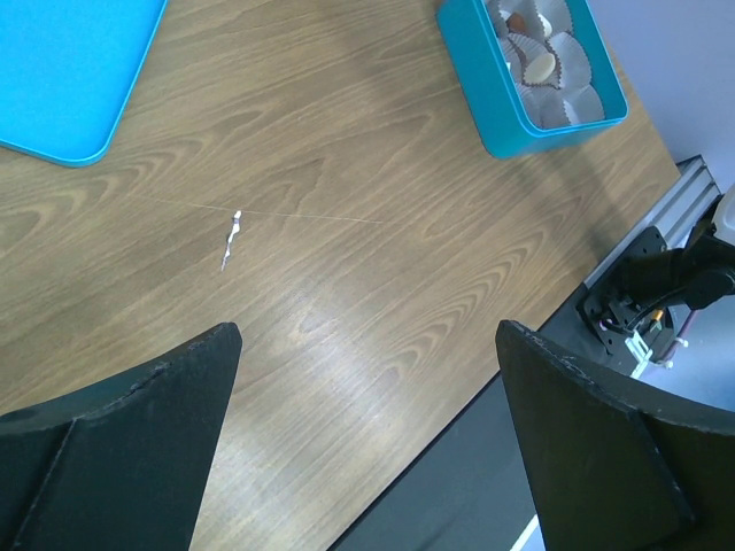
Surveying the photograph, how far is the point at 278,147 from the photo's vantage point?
364 millimetres

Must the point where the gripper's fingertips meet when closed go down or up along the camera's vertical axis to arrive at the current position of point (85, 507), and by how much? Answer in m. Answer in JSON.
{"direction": "down", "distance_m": 0.019}

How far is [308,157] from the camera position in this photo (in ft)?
1.227

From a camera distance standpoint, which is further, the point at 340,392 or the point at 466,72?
the point at 466,72

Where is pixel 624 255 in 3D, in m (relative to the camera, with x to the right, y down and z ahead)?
(0.302, -0.028, 0.533)

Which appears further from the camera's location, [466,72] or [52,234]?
[466,72]

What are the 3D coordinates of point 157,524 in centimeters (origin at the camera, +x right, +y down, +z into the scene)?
(-4.5, 5.1, 9.3)

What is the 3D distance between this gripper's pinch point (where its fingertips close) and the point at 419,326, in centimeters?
24.6

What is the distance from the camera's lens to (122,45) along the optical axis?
1.059ft

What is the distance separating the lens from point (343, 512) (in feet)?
1.077

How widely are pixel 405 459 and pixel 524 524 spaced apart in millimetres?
135

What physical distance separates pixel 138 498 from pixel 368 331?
0.930ft

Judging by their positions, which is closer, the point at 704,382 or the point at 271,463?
the point at 271,463

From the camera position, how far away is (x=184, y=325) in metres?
0.304

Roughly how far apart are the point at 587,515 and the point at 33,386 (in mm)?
296

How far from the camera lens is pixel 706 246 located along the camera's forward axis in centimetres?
41.3

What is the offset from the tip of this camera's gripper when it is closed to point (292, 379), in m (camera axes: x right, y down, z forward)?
(-0.056, 0.056, 0.180)

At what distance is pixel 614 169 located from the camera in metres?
0.575

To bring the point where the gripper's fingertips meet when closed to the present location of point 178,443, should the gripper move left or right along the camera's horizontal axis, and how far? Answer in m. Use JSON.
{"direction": "left", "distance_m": 0.043}

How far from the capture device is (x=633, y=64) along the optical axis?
0.661m

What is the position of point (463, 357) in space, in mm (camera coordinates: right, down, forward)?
(83, 71, 404)

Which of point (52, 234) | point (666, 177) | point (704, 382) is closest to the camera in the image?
point (52, 234)

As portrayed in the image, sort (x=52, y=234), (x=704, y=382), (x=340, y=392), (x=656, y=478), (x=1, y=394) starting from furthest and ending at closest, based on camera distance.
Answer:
(x=704, y=382) → (x=340, y=392) → (x=52, y=234) → (x=1, y=394) → (x=656, y=478)

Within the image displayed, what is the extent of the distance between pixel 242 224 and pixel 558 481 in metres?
0.287

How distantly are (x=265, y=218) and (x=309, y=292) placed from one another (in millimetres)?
66

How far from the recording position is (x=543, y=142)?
1.519ft

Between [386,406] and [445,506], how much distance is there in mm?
96
